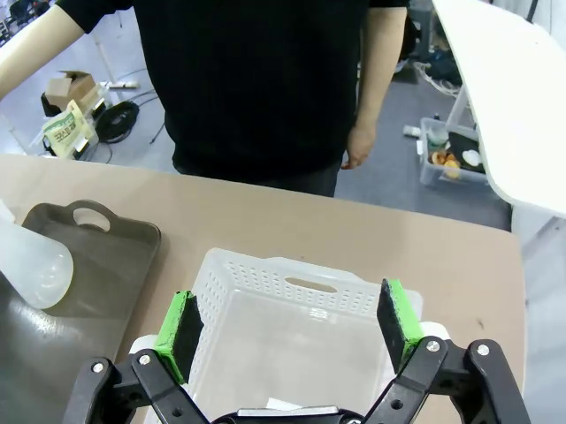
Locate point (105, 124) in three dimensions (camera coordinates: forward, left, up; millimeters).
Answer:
(1803, 1150, 618)

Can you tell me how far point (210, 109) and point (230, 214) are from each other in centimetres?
15.9

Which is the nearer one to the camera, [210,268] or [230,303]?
[210,268]

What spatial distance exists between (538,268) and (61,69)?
4.121m

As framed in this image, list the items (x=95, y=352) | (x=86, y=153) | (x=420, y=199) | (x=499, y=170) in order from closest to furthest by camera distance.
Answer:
1. (x=95, y=352)
2. (x=499, y=170)
3. (x=420, y=199)
4. (x=86, y=153)

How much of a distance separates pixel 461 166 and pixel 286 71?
1.367 metres

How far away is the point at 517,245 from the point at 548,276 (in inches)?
31.12

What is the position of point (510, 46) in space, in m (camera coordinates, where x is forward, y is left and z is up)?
(0.695, -0.697, 0.531)

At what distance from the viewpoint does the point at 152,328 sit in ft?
1.123

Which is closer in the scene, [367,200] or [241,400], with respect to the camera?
[241,400]

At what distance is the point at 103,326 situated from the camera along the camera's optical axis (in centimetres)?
34.0

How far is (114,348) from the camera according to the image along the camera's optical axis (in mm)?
326

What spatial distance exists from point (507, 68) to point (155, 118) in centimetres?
186.9

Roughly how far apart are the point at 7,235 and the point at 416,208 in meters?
1.526

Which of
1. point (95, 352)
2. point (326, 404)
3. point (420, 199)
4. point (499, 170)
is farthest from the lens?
point (420, 199)

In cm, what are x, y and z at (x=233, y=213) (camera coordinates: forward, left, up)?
(42.3, 6.5, 0.9)

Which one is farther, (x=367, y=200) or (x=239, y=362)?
(x=367, y=200)

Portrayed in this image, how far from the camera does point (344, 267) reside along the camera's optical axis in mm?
373

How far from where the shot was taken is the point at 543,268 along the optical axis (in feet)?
2.910

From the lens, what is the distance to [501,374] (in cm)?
6.8

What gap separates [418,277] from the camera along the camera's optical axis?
0.358 metres

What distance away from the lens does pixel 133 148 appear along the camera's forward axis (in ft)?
5.645

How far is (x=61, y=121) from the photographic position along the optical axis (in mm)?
1480
